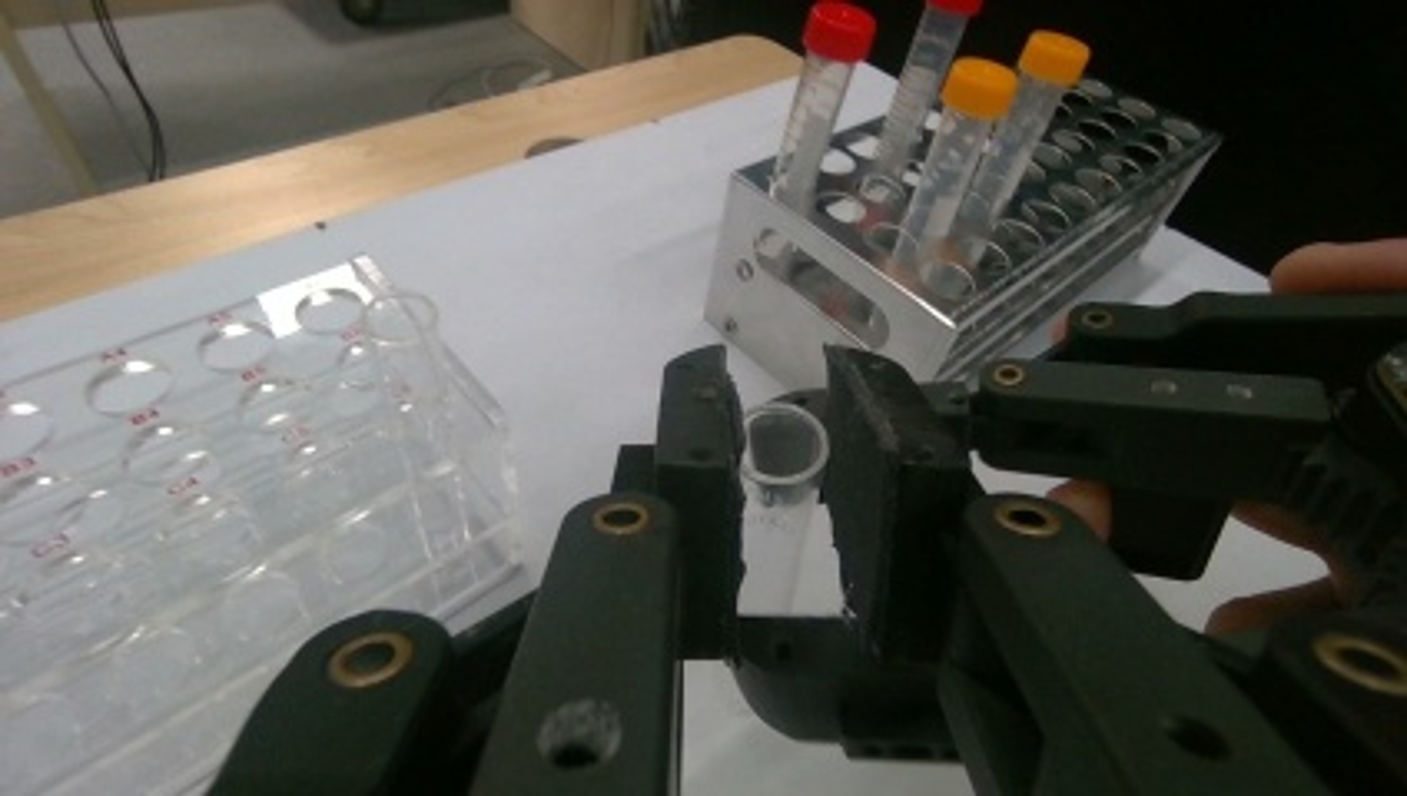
Operator: Looking at this image, is the orange cap seen at column 980, row 91 too wide for a gripper whose fingers open to 1.2 inches? Write 1 for yes and 0 for no.
Robot: 0
Operator: right or left: to end up in the horizontal centre of the frame, which way does the orange cap seen at column 980, row 91 move?
Robot: Left
